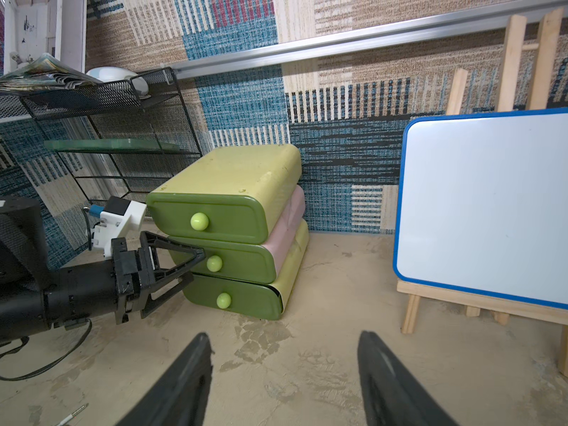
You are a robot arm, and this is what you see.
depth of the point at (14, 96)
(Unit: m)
0.536
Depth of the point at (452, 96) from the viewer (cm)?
30.4
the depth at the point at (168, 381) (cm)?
7.0
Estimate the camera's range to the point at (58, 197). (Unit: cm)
69.5
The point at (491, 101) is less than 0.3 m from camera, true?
No
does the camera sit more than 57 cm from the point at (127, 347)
No
